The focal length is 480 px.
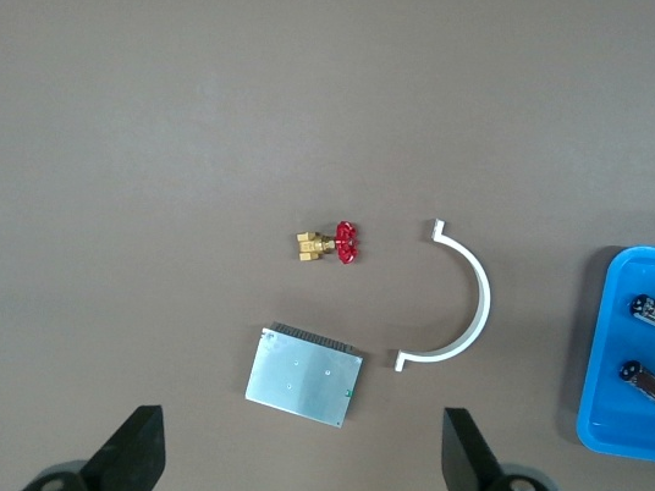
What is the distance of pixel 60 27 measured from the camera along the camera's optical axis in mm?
610

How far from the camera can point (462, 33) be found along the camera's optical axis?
56.8cm

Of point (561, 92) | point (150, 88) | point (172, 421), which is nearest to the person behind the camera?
point (561, 92)

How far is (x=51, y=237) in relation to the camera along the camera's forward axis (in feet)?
2.106

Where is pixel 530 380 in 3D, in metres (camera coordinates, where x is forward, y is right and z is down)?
(0.605, 0.264, 0.175)

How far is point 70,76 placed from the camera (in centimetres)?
61.6

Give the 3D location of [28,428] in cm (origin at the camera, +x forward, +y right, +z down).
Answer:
(67.5, -43.0, 26.3)

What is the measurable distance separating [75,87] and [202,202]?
22.2 centimetres

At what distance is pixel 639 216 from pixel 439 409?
34.8 centimetres

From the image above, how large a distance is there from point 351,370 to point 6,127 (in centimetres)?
55.3

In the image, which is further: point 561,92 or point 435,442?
point 435,442

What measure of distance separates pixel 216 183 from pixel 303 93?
15.9 centimetres

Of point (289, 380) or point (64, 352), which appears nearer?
point (289, 380)

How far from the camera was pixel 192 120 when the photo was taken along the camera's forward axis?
1.996 feet

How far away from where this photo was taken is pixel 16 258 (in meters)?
0.649

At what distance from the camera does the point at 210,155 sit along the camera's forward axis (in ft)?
2.005

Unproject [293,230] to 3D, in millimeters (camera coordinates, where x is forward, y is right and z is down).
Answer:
(612, -43, -19)

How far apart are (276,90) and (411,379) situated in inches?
16.10

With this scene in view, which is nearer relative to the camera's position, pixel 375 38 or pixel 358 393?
pixel 375 38

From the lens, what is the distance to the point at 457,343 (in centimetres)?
58.7

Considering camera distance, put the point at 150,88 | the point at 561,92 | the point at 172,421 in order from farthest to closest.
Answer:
the point at 172,421
the point at 150,88
the point at 561,92

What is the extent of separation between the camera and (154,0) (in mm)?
596

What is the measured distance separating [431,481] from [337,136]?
0.477 m
